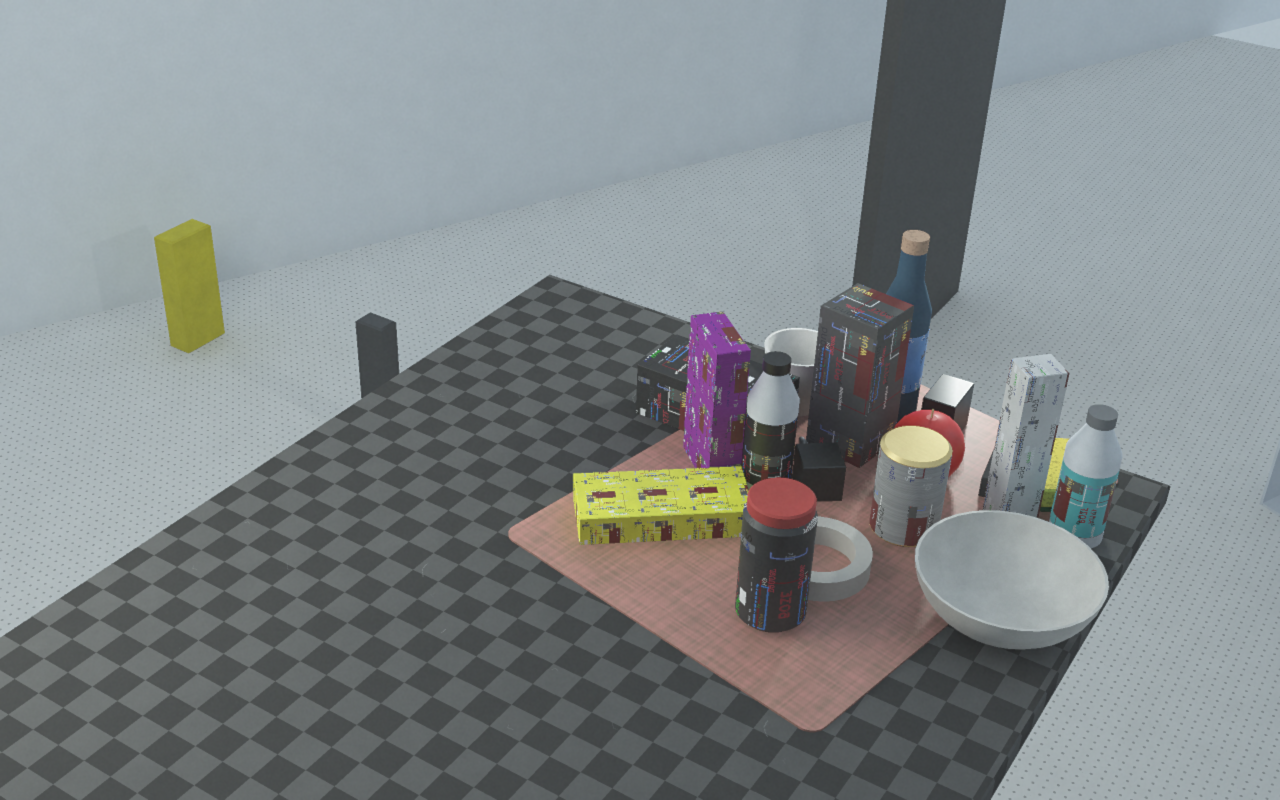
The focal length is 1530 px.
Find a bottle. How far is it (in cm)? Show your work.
Position in the image: (1088, 477)
Edges: (1074, 534), (1104, 405)
Span in pixels = sqrt((1104 - 1074)^2 + (534 - 405)^2) = 132 px
Physical span: about 14.5 cm
Depth = focal length * physical span / span in pixels = 1530 * 14.5 / 132 = 168.1 cm
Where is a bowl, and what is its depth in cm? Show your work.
Position in the image: (1010, 578)
Edges: (915, 556), (1102, 603)
Span in pixels = sqrt((1102 - 915)^2 + (603 - 556)^2) = 193 px
Physical span: about 18.4 cm
Depth = focal length * physical span / span in pixels = 1530 * 18.4 / 193 = 145.9 cm
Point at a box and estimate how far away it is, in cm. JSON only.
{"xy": [659, 505], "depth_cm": 160.4}
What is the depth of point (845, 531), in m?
1.594
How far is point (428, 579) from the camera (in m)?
1.548
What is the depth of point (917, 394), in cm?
181.2
